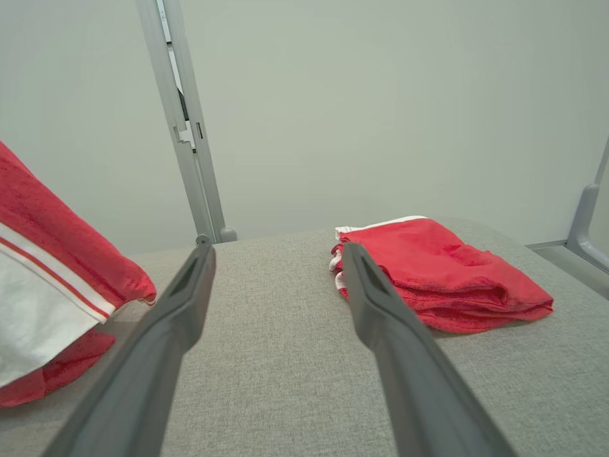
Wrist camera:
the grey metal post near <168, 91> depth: 63.6 centimeters
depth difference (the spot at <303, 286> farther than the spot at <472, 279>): 7.4 centimeters
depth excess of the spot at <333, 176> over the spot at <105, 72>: 18.3 centimeters
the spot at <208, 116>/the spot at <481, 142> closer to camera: the spot at <208, 116>
